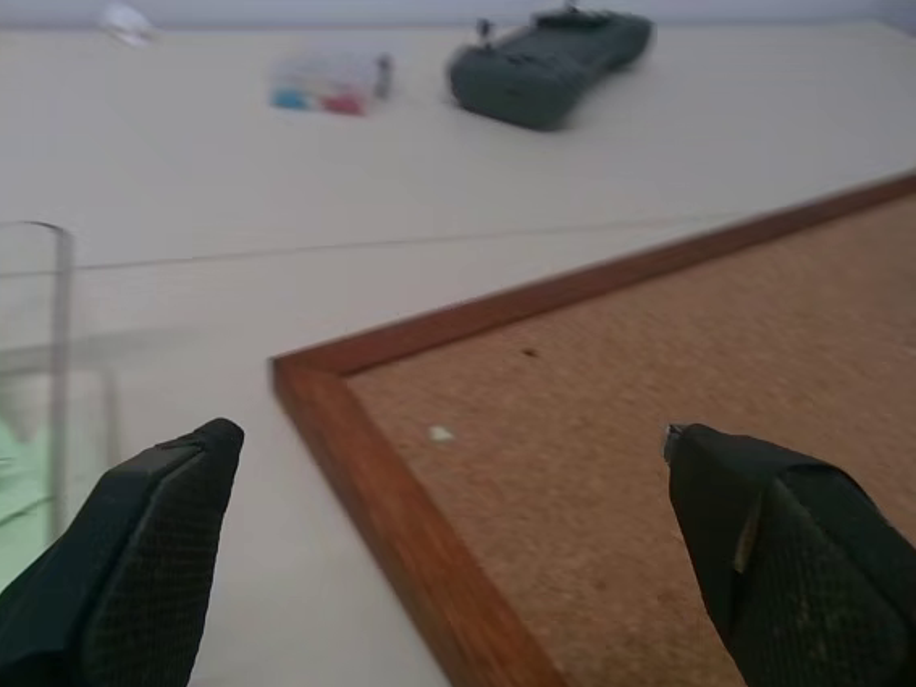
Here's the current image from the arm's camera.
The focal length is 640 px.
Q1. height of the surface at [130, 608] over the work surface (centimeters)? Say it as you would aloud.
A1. Ten centimetres.

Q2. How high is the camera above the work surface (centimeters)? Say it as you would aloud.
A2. Seventeen centimetres.

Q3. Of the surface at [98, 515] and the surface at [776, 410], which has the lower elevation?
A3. The surface at [776, 410].

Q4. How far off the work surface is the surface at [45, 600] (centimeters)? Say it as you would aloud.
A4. Eleven centimetres.

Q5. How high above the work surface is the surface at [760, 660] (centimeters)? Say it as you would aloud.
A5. Nine centimetres.

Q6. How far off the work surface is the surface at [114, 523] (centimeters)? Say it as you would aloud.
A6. Eleven centimetres.

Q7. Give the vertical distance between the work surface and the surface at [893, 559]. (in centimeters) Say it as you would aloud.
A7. Eleven centimetres.

